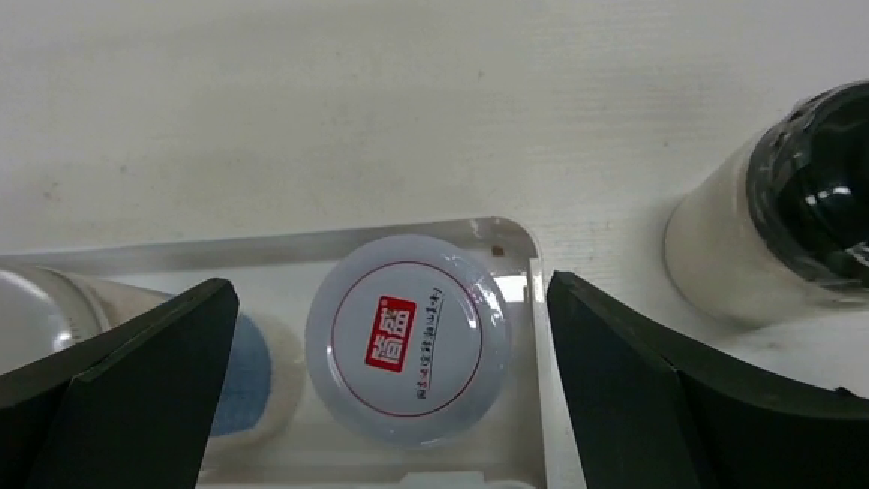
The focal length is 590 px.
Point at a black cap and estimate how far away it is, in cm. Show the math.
Pixel: (818, 162)
Edges: (816, 98), (816, 281)
Apparent size = 281 - 98 = 183 px
Actual size: about 5.0 cm
Distance from the camera = focal length * actual size / apparent size = 590 * 5.0 / 183 = 16.1 cm
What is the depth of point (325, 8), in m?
0.319
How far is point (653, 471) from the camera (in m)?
0.085
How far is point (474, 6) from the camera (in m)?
0.306
